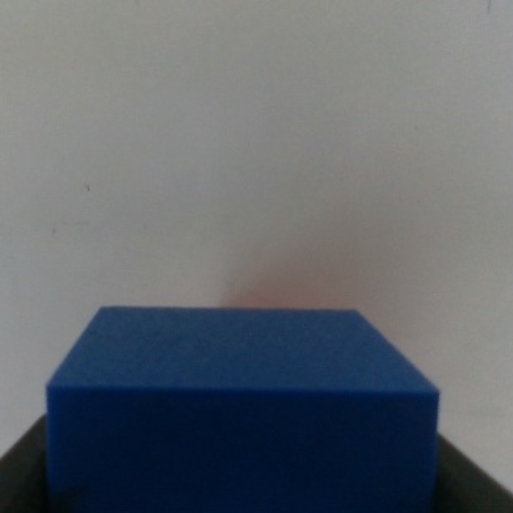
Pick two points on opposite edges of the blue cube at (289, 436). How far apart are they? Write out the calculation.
Real size ≈ 5.6 cm
Edge pixels: (47, 436), (436, 436)
Apparent size = 436 - 47 = 389 px
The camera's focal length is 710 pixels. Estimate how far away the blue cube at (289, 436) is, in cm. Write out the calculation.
Distance from the camera = focal length · real size / apparent size = 710 · 5.6 / 389 = 10.2 cm
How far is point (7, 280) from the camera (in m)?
0.248
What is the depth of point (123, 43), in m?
0.243
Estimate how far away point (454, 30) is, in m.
0.239
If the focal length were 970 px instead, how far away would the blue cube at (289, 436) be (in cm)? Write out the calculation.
Distance from the camera = focal length · real size / apparent size = 970 · 5.6 / 389 = 14.0 cm
